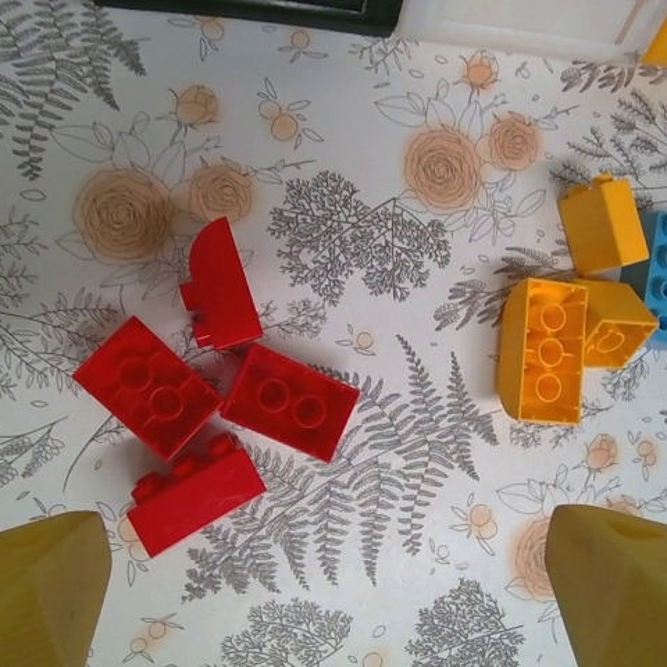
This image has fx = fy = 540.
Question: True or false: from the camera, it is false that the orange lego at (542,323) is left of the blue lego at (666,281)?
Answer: false

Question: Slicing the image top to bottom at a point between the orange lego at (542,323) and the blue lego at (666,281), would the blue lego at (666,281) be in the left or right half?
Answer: right

